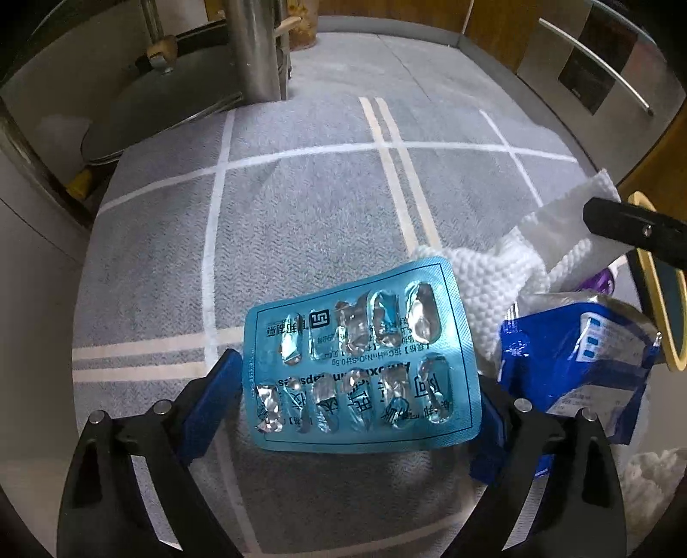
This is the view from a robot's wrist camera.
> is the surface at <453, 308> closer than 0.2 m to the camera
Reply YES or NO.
YES
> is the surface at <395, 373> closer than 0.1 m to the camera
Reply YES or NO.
YES
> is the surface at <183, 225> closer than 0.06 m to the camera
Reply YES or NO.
NO
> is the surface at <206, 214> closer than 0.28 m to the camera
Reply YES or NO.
YES
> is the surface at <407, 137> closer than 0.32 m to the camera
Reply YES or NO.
YES
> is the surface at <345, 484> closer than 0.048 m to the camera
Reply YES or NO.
NO
